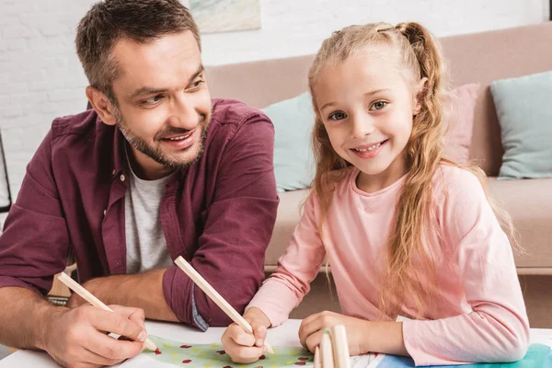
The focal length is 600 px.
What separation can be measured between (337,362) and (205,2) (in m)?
3.16

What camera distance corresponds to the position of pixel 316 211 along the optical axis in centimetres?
106

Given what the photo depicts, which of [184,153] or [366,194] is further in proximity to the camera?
[184,153]

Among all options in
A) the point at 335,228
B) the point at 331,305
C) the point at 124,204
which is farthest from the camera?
the point at 331,305

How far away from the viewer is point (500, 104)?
2215mm

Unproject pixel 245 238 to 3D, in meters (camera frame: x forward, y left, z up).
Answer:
(1.11, 0.06, -0.10)

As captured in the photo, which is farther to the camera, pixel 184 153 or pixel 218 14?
pixel 218 14

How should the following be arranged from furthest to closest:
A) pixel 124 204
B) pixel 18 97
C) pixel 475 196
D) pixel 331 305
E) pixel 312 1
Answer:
pixel 18 97, pixel 312 1, pixel 331 305, pixel 124 204, pixel 475 196

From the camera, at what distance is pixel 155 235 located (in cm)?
127

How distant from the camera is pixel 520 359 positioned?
75cm

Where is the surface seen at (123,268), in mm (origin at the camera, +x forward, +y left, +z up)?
(1261, 322, -178)

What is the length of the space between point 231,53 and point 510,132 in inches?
70.1

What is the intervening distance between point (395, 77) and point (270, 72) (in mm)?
1730

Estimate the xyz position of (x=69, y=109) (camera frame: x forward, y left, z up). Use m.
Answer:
(3.88, 1.34, 0.48)

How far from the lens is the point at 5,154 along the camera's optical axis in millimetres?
3949

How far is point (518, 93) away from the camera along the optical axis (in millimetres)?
2160

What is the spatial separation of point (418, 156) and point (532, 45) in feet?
5.30

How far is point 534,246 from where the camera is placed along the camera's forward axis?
1.71 metres

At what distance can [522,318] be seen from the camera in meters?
0.76

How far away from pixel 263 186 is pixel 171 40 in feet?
1.10

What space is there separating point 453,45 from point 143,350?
6.31 feet

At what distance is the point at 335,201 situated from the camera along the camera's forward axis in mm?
1049

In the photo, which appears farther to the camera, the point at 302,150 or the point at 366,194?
the point at 302,150
